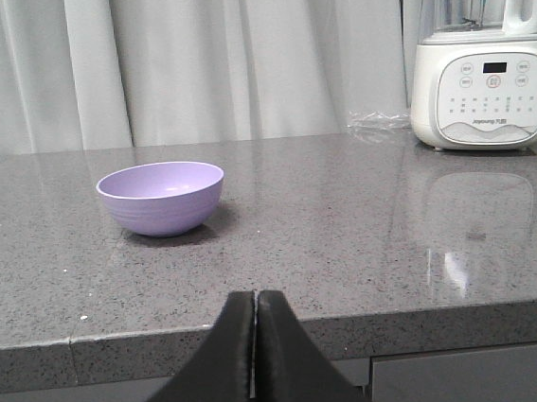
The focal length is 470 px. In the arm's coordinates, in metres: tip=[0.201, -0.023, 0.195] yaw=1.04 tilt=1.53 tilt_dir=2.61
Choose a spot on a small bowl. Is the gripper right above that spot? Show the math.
Small bowl: pixel (166, 199)
Where the gripper would land: below the picture
Gap right in the picture: about -0.083 m
Gap up in the picture: about 0.313 m
Picture right, in the arm's axes = (cos(yaw), sin(yaw)) = (cos(1.04), sin(1.04)) = (0.506, 0.862)
Picture up, in the arm's axes = (-sin(yaw), cos(yaw)) = (-0.862, 0.506)
Move = gap right * picture right + gap up * picture up = -0.083 * (0.506, 0.862) + 0.313 * (-0.862, 0.506) = (-0.312, 0.087) m
New position = tip + move = (0.201, -0.023) + (-0.312, 0.087) = (-0.111, 0.064) m
Length of the move = sqrt((-0.312)^2 + 0.087^2) = 0.324 m
Lined up (within 0.02 m)? 0.324 >= 0.02, so no
